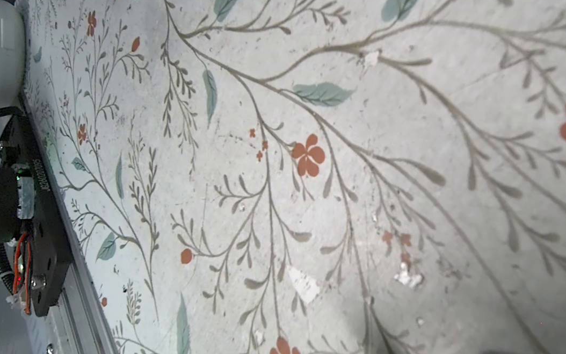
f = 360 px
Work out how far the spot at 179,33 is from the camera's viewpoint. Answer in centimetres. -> 20.7 cm
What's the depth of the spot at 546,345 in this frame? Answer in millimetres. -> 75 mm
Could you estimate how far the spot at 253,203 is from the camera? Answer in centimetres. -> 15.6 cm
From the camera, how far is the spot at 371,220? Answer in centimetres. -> 11.3 cm
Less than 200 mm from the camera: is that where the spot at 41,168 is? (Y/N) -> N
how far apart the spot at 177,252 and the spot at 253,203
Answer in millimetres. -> 64 mm
